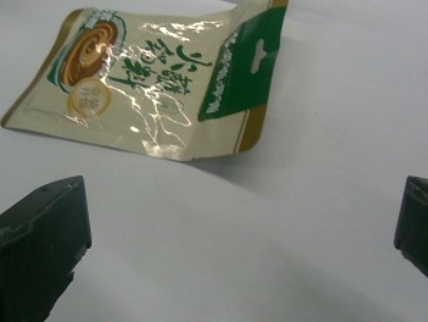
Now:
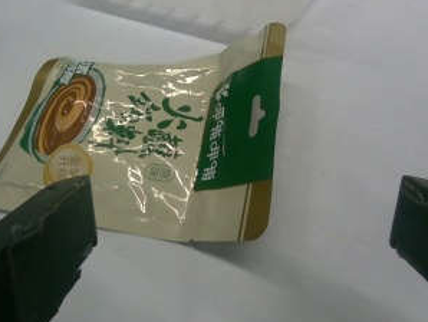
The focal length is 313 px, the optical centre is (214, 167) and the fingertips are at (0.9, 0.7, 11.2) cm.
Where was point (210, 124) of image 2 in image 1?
[218, 68]
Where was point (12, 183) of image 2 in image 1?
[39, 109]
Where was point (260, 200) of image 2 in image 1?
[255, 120]
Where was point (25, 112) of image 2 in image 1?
[52, 53]
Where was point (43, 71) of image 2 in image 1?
[70, 19]
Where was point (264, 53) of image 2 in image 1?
[271, 4]
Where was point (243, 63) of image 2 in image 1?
[251, 14]
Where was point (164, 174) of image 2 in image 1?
[174, 107]
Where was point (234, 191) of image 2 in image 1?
[234, 117]
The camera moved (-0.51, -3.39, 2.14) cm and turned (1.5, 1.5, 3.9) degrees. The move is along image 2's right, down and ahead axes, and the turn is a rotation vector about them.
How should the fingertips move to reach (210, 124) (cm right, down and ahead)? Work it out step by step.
In image 1: (218, 68)
Lens distortion: small
With the camera's turn undone = (218, 68) rotated by (-1.5, -1.5, -3.9) degrees = (203, 77)
Parallax in y = 77 - 124 = -47 px
Pixels from centre = 77 - 167 = -90 px
Depth = (focal length · move down - pixels from centre · move ahead) / parallax = (313 · (-3.39) - (-90) · 2.14) / (-47) = (-1061.07 - (-192.6)) / (-47) = -868.47 / (-47) = 18.5 cm
Right of the camera = (x - centre x) · depth / focal length = (210 - 214) · 18.5 / 313 = -0.2 cm
Down from the camera = (y - centre y) · depth / focal length = (124 - 167) · 18.5 / 313 = -2.5 cm
Offset = (right, down, depth) - fingertips = (-0.2, -2.5, 18.5) - (0.9, 0.7, 11.2) = (-1.1, -3.2, 7.3) cm
Is that point where the fingertips would close? no
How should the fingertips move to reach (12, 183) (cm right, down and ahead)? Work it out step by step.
In image 1: (39, 109)
Lens distortion: small
With the camera's turn undone = (39, 109) rotated by (-1.5, -1.5, -3.9) degrees = (25, 129)
Parallax in y = 129 - 183 = -54 px
Pixels from centre = 129 - 167 = -38 px
Depth = (focal length · move down - pixels from centre · move ahead) / parallax = (313 · (-3.39) - (-38) · 2.14) / (-54) = (-1061.07 - (-81.32)) / (-54) = -979.75 / (-54) = 18.1 cm
Right of the camera = (x - centre x) · depth / focal length = (12 - 214) · 18.1 / 313 = -11.7 cm
Down from the camera = (y - centre y) · depth / focal length = (183 - 167) · 18.1 / 313 = 0.9 cm
Offset = (right, down, depth) - fingertips = (-11.7, 0.9, 18.1) - (0.9, 0.7, 11.2) = (-12.6, 0.2, 6.9) cm
Is that point where the fingertips would close? no
